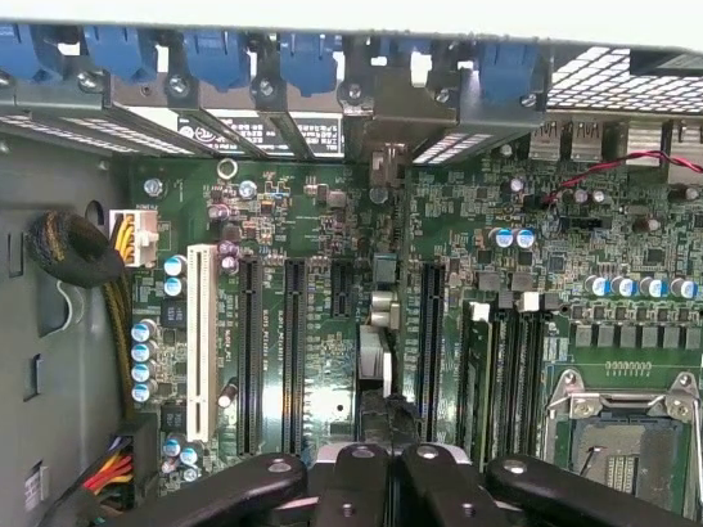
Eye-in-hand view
Operator: What's the distance from my viewpoint to the silver CPU socket located at (x=620, y=436)? Tell me briefly.
Robot: Roughly 23.6 cm.
Operator: Ranking the green motherboard located at (x=325, y=238) and pixel (x=623, y=26) by distance from the camera, which comes out farther? Tell me briefly.
Robot: Farther: the green motherboard located at (x=325, y=238)
Operator: Find the distance between pixel (x=99, y=17) and the camera. Tell me briefly.
Robot: Looks like 7.3 cm.
Operator: What's the z-distance of pixel (x=189, y=453) from the camera? Tell me briefly.
Robot: 23.2 cm or so.
Operator: Taking 7.1 cm as the threshold, is pixel (x=242, y=140) beyond it from the camera? Reply YES or NO.
Robot: YES.
Operator: Is the gap between the camera and pixel (x=427, y=125) smaller than 20 cm? Reply YES or NO.
Robot: YES.
Operator: Pixel (x=271, y=244) is how far from the camera? Answer in a sentence.
Robot: It's roughly 22.8 cm from the lens.
